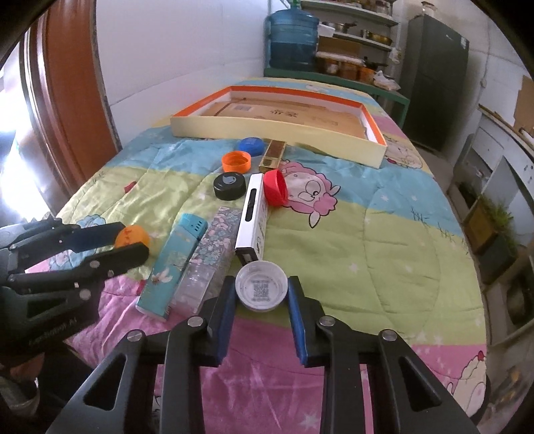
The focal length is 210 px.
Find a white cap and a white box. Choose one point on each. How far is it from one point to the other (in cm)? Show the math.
White cap: at (261, 285), depth ≈ 11.5 cm
White box: at (253, 217), depth ≈ 13.5 cm
Gap across the image ≈ 4.0 cm
Depth gap = 13.5 - 11.5 = 2.0 cm
Straight-line distance = sqrt(gap across the image^2 + depth gap^2) = sqrt(4.0^2 + 2.0^2) = 4.5 cm
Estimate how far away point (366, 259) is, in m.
0.14
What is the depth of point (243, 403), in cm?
8.0
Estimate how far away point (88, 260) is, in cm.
9.1
